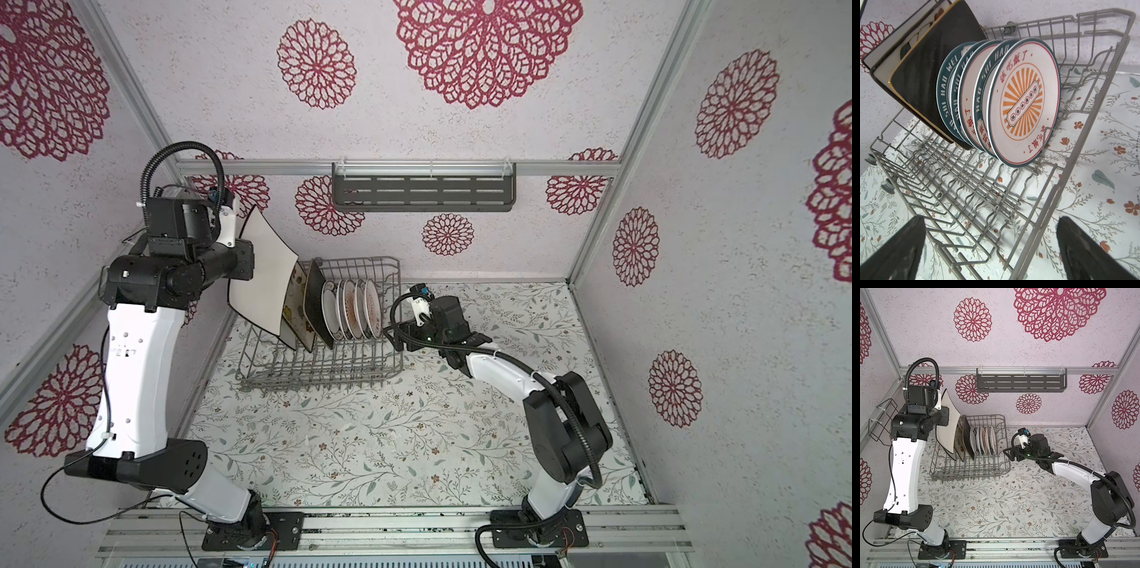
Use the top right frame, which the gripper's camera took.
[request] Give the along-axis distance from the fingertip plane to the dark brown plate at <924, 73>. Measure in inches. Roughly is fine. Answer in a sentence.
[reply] In the gripper's forward direction, the gap from the tips to the dark brown plate at <924, 73> measures 9 inches.
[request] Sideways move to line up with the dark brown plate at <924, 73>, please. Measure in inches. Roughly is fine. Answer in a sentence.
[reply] The left/right gap between the gripper fingers and the dark brown plate at <924, 73> measures 4 inches left.
